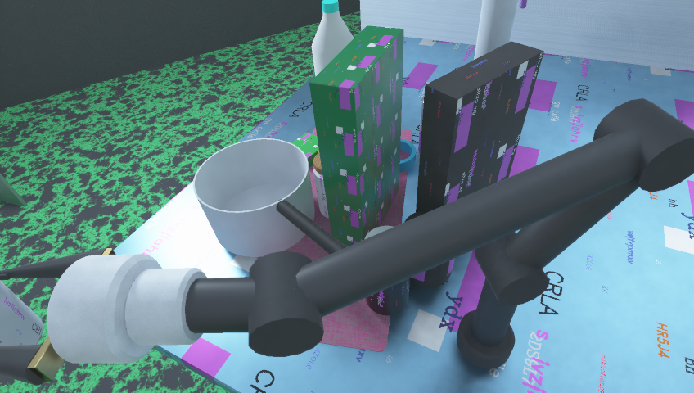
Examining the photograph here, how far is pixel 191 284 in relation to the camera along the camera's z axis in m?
0.302

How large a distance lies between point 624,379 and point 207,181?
703 mm

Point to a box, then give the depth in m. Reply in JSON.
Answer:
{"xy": [474, 124], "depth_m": 0.550}

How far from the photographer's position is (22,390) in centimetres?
115.7

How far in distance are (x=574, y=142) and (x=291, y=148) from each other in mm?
623

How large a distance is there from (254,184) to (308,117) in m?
0.284

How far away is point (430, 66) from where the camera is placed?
117.9 cm

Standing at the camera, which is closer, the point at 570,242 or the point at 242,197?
the point at 570,242

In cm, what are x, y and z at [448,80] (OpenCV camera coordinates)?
(13.6, -15.6, 52.8)

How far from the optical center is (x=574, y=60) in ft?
3.748

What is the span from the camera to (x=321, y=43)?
0.736m

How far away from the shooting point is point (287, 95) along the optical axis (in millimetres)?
2354

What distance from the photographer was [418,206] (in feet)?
2.218

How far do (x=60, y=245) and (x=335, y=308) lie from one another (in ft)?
5.650

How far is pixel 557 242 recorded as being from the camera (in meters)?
0.375

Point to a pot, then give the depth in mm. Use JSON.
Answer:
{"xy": [258, 187], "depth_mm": 820}

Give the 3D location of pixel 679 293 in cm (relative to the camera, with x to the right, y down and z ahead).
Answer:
(49.7, 14.5, 58.4)

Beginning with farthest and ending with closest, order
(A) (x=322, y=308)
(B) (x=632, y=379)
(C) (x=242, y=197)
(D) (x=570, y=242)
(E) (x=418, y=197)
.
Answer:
(C) (x=242, y=197), (E) (x=418, y=197), (B) (x=632, y=379), (D) (x=570, y=242), (A) (x=322, y=308)

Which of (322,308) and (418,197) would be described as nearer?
(322,308)
